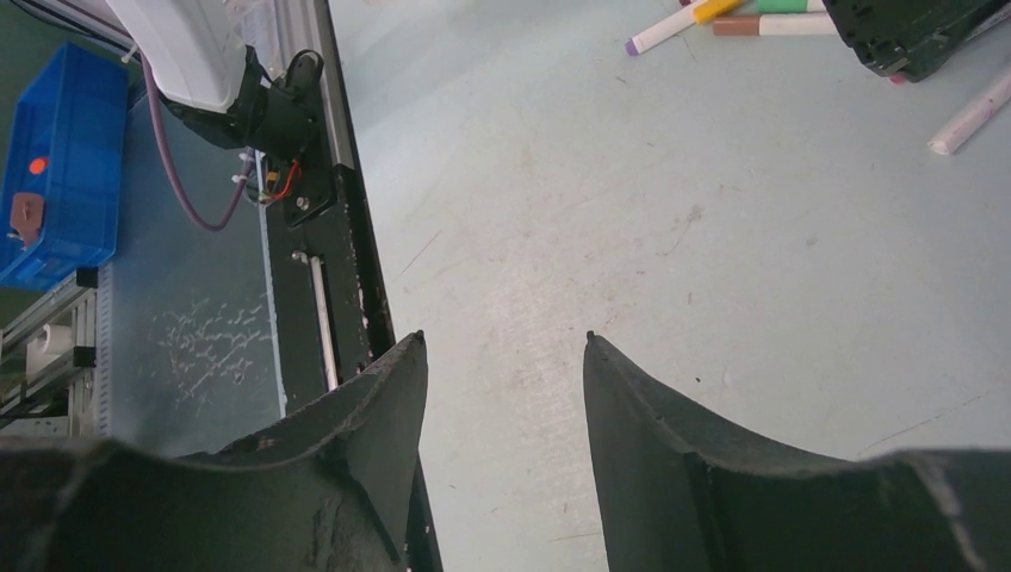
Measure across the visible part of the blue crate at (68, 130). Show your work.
True size ≈ 37.4 cm
Edges: (52, 285), (72, 44)
Size in the image = √((72 - 52)² + (285 - 44)²) = 242 px
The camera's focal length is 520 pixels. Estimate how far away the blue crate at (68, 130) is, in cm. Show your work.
Depth = focal length · true size / size in the image = 520 · 37.4 / 242 = 80.4 cm
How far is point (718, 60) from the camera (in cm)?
35.2
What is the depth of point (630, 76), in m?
0.385
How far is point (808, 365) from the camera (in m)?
0.294
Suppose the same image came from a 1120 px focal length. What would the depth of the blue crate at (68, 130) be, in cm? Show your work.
Depth = focal length · true size / size in the image = 1120 · 37.4 / 242 = 173.1 cm
